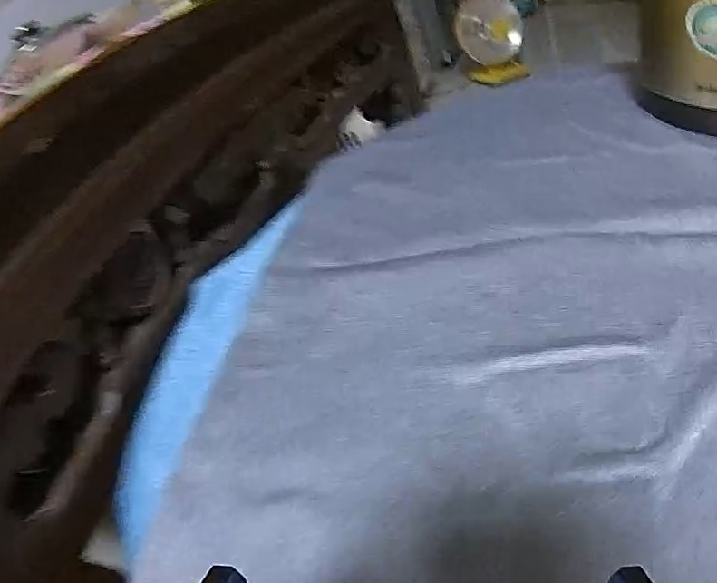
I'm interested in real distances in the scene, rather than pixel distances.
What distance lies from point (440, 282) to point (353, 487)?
5.68 inches

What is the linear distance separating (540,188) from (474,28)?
226.6 cm

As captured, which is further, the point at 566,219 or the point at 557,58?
the point at 557,58

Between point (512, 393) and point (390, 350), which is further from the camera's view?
point (390, 350)

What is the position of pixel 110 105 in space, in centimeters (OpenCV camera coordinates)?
(-16.6, -13.3, 33.5)

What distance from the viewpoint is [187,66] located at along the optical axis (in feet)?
1.337

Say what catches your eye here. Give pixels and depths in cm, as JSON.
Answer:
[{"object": "round table", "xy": [514, 277], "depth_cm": 32.0}]

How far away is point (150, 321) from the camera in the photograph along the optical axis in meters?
0.375

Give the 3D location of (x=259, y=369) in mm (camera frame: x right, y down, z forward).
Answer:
(-59, 45, 325)

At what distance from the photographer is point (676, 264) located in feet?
0.944

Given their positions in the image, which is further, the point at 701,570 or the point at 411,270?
the point at 411,270

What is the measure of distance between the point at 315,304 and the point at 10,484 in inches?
8.54

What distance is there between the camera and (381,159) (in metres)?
0.512

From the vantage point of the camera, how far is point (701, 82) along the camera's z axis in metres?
0.385

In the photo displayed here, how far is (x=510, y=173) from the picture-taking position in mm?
422

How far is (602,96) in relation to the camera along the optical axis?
20.19 inches

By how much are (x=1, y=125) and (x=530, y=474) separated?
32.6 cm

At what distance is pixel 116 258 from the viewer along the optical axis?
34.7 cm
